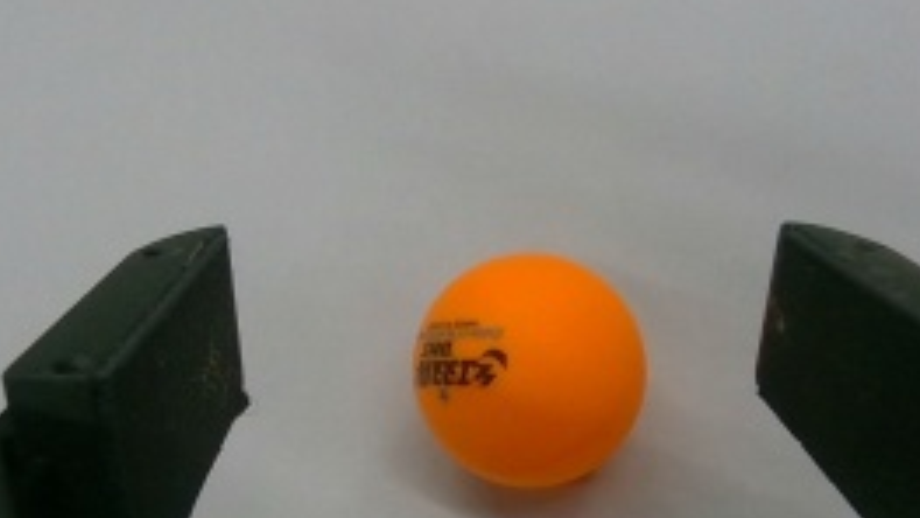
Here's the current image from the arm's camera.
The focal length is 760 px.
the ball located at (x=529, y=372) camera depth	11.3 centimeters
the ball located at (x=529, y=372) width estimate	3.7 centimeters
